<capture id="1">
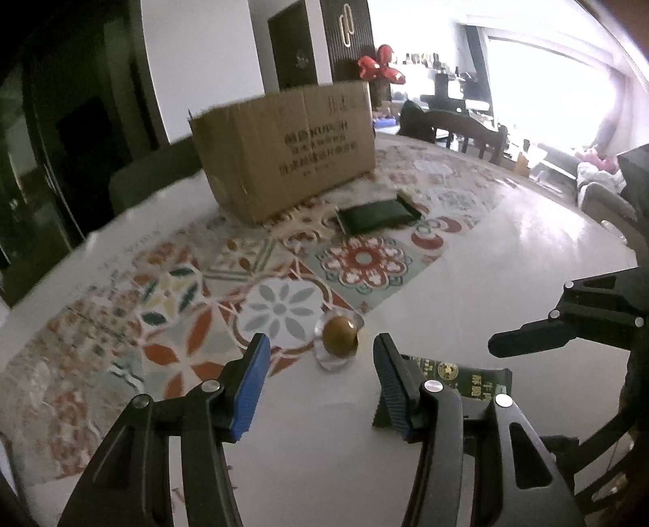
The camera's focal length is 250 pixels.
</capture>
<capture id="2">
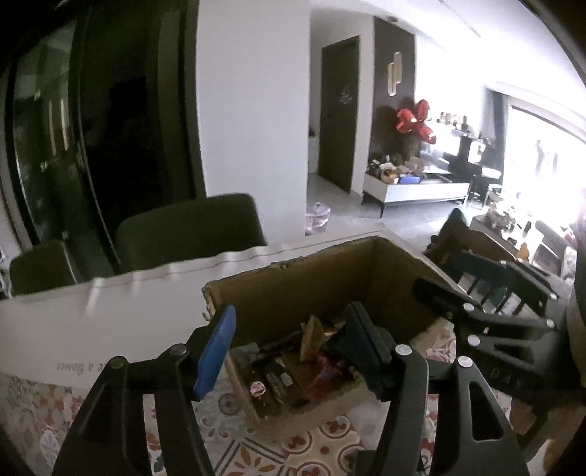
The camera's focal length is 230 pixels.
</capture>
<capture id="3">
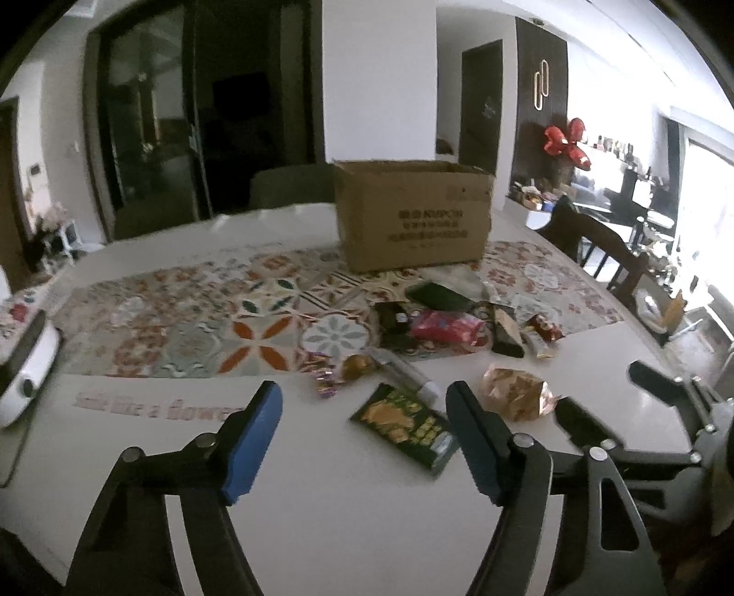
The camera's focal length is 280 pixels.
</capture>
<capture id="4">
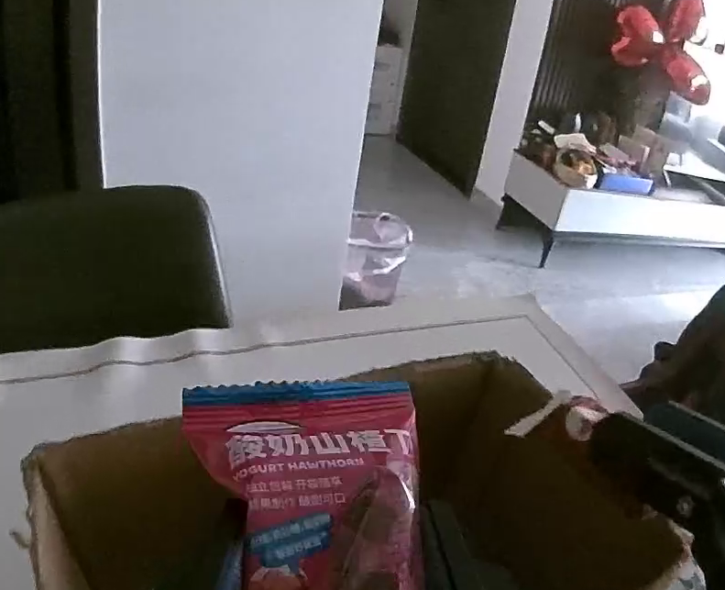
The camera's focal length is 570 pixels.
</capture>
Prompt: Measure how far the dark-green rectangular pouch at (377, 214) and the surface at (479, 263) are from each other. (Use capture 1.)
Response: 12.3 centimeters

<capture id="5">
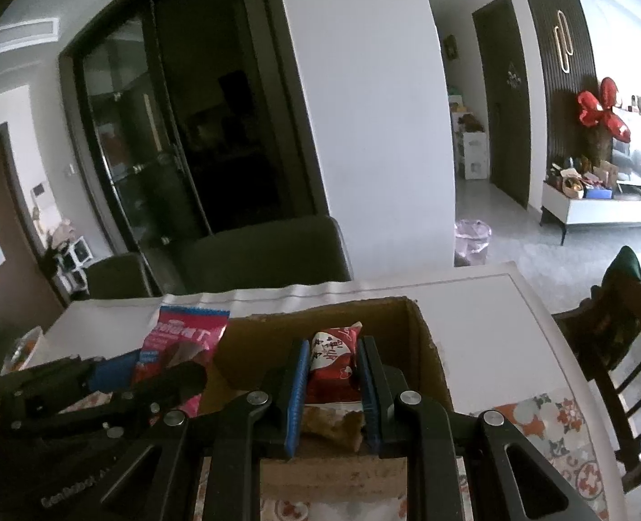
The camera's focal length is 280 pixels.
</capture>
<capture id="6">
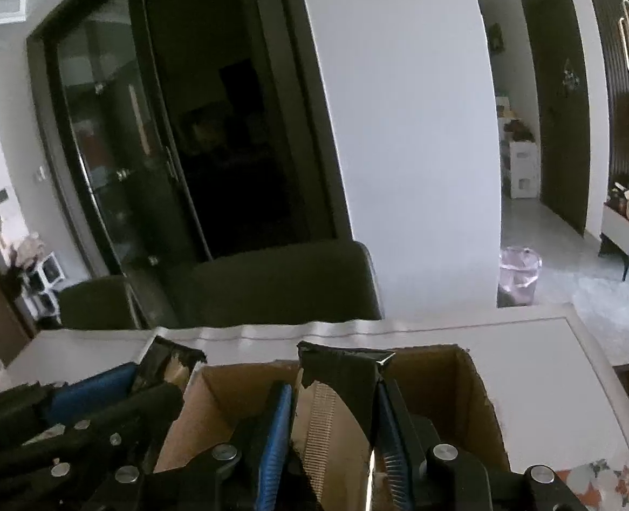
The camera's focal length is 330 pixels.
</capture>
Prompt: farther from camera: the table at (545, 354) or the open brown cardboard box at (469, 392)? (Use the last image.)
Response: the table

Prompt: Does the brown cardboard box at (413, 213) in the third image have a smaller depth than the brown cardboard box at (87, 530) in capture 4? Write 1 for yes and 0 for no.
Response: 0

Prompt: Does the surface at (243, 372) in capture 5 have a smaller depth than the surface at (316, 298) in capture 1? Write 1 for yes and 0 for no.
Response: 0

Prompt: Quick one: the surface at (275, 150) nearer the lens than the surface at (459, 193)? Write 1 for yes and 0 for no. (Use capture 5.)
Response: 1

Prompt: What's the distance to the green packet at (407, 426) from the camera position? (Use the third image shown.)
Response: 21.3 centimeters

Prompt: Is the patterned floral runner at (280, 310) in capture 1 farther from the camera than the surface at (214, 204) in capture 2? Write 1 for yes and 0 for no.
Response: 0

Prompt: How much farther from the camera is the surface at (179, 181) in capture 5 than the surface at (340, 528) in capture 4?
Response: 130.6 centimeters

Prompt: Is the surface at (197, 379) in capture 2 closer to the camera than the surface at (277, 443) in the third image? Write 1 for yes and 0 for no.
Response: 1

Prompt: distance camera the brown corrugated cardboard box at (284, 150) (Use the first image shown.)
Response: 26.3 centimeters

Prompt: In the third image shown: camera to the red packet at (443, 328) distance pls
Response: 29.0 centimeters

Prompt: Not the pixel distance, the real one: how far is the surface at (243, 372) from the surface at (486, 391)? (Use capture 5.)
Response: 29.9 centimeters

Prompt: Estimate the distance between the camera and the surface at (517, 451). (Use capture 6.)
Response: 25.8 centimeters

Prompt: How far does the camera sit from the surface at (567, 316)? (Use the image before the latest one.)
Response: 35.0 centimeters

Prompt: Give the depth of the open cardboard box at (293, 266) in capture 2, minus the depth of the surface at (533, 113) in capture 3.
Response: -152.8 centimeters

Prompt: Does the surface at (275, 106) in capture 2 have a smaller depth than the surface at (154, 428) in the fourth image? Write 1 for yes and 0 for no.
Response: 0

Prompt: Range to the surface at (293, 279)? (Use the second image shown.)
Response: 25.7 centimeters

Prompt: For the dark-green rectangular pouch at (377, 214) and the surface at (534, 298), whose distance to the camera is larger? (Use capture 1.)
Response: the dark-green rectangular pouch at (377, 214)

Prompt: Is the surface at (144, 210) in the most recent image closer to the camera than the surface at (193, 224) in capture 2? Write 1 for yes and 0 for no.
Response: 0

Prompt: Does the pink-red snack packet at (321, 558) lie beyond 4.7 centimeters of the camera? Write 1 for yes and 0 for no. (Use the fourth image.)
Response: 1

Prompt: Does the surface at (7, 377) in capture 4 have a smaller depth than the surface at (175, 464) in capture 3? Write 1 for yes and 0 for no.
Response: 0

